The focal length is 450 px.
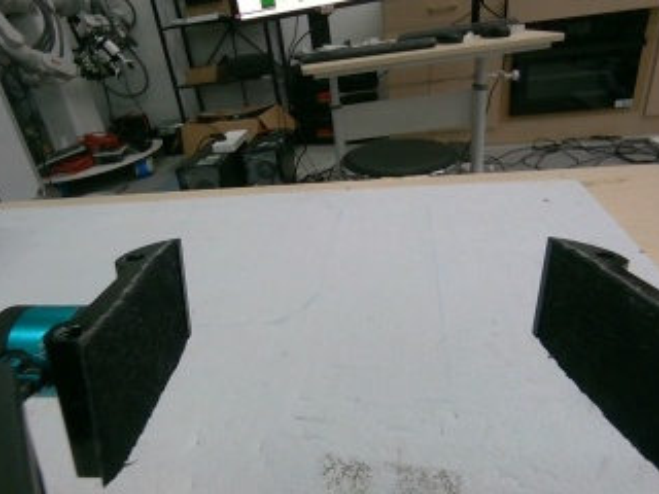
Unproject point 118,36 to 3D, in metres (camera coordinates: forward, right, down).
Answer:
(2.880, -1.390, -1.389)

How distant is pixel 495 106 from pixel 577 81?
1.384 ft

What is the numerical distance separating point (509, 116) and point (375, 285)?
101.07 inches

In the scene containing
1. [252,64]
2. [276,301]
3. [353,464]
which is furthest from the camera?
[252,64]

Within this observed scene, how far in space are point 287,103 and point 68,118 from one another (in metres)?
1.40

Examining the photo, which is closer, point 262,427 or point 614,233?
point 262,427

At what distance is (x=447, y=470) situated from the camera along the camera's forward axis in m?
0.17

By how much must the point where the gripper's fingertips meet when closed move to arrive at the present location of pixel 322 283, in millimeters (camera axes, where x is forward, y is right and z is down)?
(173, -10, 17)

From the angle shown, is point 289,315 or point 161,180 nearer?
point 289,315

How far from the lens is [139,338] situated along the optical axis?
79mm

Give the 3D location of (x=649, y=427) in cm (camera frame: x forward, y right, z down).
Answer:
(7.4, 5.2, 2.9)

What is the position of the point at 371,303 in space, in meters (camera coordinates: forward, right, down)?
(0.261, 0.024, 0.033)

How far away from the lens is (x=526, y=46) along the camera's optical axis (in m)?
1.40

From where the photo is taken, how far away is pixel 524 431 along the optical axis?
177mm

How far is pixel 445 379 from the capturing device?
20.4 centimetres

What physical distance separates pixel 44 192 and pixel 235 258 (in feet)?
8.57

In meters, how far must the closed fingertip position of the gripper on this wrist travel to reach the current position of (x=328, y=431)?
0.10

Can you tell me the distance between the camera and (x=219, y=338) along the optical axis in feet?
0.81

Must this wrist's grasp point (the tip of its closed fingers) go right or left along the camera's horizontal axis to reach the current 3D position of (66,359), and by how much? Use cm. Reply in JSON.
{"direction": "left", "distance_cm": 4.3}

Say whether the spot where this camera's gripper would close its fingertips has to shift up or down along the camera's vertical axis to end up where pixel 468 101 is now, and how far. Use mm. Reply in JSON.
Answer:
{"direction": "up", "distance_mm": 623}

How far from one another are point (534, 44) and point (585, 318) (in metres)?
1.56

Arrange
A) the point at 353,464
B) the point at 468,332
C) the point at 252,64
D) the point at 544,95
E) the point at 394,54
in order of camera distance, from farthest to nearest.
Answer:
the point at 252,64, the point at 544,95, the point at 394,54, the point at 468,332, the point at 353,464

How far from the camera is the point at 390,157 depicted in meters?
1.23

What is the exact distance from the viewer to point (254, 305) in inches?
10.70

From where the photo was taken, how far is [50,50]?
2.60m

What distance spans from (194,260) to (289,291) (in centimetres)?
9.2

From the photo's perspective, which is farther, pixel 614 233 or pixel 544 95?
pixel 544 95
